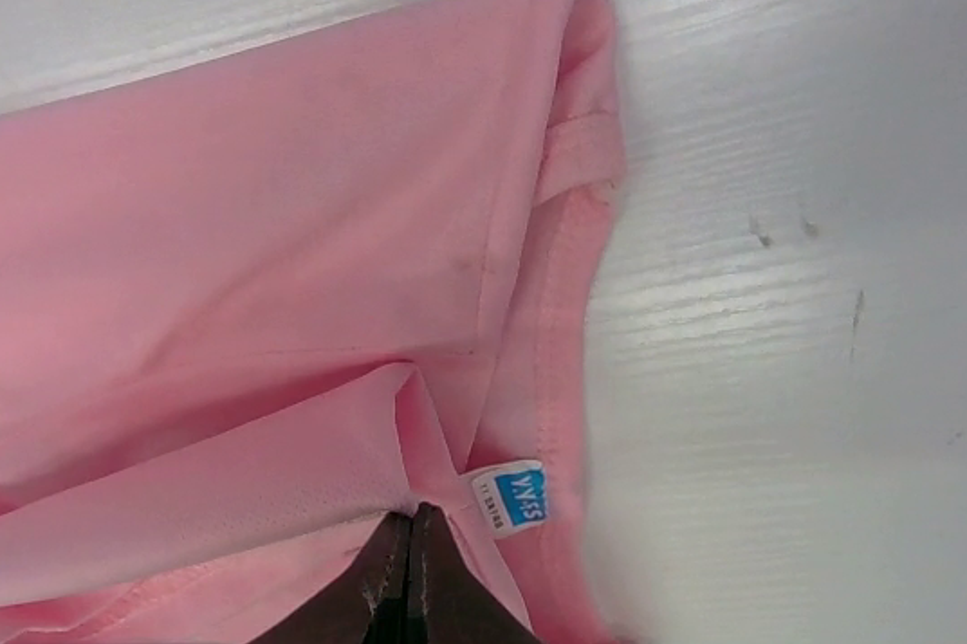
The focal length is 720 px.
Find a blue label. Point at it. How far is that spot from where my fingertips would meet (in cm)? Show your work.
Where the fingertips would meet: pixel (416, 521), depth ~ 14.9 cm
Blue label: pixel (509, 498), depth ~ 20.6 cm
Forward = object depth - fingertip depth = 20.6 - 14.9 = 5.7 cm
Right of the fingertips ~ 2.5 cm
Down from the fingertips ~ 0.1 cm
Straight-line distance = sqrt(forward**2 + right**2 + down**2) = sqrt(5.7**2 + 2.5**2 + 0.1**2) = 6.2 cm
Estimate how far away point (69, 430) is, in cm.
20.3
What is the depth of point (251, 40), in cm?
15.9
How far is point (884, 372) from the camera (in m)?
0.185
